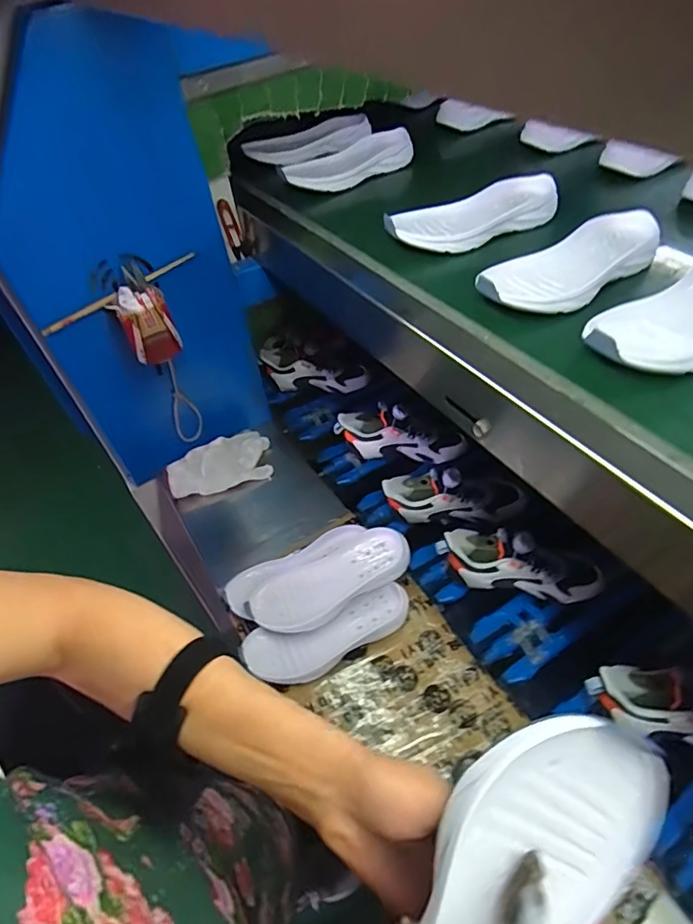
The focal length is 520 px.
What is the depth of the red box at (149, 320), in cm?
69.7
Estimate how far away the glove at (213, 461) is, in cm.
89.4
